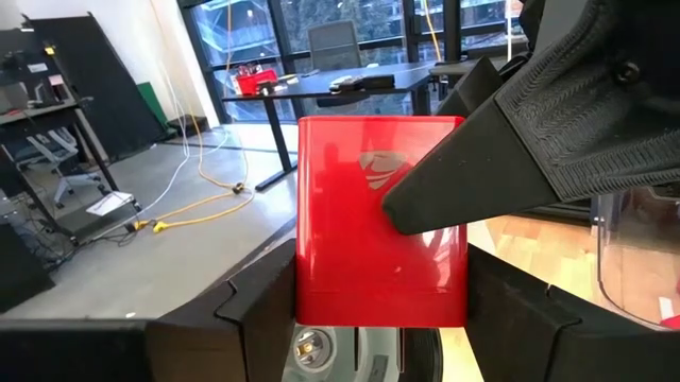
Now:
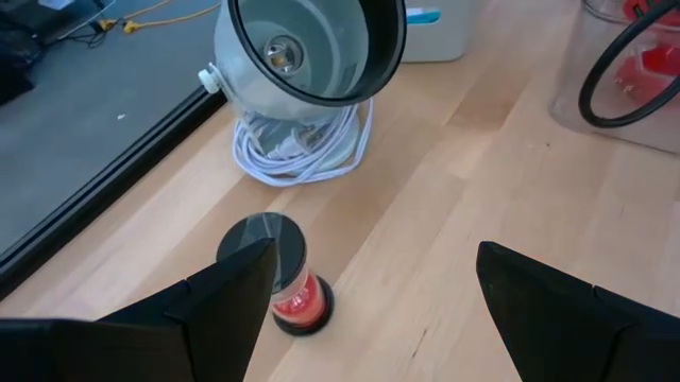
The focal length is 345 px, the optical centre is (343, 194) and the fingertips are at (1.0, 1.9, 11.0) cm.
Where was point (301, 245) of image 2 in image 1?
out of view
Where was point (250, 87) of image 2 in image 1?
out of view
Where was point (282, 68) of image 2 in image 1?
[306, 356]
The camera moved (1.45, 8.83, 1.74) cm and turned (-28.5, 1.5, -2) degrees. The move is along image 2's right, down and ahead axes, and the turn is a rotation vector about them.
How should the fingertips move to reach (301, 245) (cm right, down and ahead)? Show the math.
In image 1: out of view, so can't triangulate
Estimated depth: about 17.7 cm
Right of the camera = (x - centre x) * depth / focal length = (301 - 343) * 17.7 / 345 = -2.2 cm
Down from the camera = (y - centre y) * depth / focal length = (245 - 194) * 17.7 / 345 = 2.6 cm
Offset = (right, down, depth) - fingertips = (-2.2, 2.6, 17.7) - (1.0, 1.9, 11.0) = (-3.2, 0.7, 6.7) cm
If I closed now, would that point be between the fingertips? no
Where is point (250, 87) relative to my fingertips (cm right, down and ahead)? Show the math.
In image 1: out of view, so can't triangulate
Estimated depth: about 23.7 cm
Right of the camera = (x - centre x) * depth / focal length = (250 - 343) * 23.7 / 345 = -6.4 cm
Down from the camera = (y - centre y) * depth / focal length = (87 - 194) * 23.7 / 345 = -7.4 cm
Offset = (right, down, depth) - fingertips = (-6.4, -7.4, 23.7) - (1.0, 1.9, 11.0) = (-7.4, -9.3, 12.7) cm
If I closed now, would that point be between the fingertips? no
